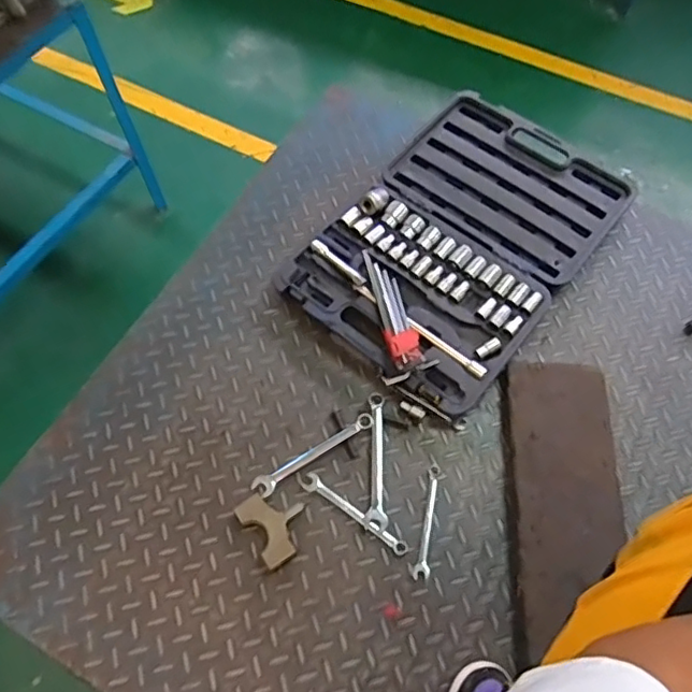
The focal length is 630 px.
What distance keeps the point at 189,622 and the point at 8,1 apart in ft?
4.399

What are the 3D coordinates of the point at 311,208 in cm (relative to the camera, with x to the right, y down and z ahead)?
(-6.3, -24.5, 112.0)

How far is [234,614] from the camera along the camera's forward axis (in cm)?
80.4

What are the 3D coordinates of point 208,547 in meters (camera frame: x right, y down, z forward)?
(-0.185, 0.272, 0.846)

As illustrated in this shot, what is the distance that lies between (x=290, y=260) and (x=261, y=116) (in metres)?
1.447

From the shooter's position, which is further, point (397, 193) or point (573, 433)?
point (397, 193)

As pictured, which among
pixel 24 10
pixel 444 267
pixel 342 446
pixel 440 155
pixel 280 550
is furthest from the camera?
pixel 24 10

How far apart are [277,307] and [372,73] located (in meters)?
1.849

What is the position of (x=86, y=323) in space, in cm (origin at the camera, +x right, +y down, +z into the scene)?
(-73.7, -6.3, 177.6)

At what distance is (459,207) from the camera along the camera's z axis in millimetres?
1088

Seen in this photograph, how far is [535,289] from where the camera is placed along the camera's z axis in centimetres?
99.2

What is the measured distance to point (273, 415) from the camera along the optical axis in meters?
0.939

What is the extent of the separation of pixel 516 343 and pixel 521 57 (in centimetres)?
192.7

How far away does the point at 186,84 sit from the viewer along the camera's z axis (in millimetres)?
2401

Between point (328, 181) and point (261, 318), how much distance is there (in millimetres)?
311

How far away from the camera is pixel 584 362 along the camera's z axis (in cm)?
99.0

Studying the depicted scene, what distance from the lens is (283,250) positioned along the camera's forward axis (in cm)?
107.0

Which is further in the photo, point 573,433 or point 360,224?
point 360,224

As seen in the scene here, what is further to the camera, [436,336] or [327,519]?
[436,336]

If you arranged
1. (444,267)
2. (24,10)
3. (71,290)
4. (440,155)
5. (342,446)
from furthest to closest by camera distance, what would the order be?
(71,290)
(24,10)
(440,155)
(444,267)
(342,446)

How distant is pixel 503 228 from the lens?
3.516 feet

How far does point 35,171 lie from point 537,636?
6.913 ft

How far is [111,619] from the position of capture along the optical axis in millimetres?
800
